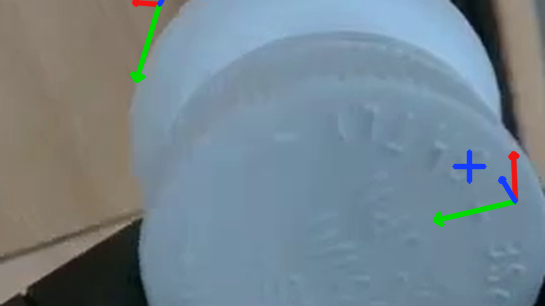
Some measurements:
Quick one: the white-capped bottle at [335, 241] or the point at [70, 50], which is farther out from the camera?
point at [70, 50]

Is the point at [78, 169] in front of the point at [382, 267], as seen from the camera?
no

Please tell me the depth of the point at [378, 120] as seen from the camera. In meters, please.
0.075

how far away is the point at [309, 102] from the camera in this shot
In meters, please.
0.073

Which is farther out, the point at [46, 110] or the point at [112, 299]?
point at [46, 110]

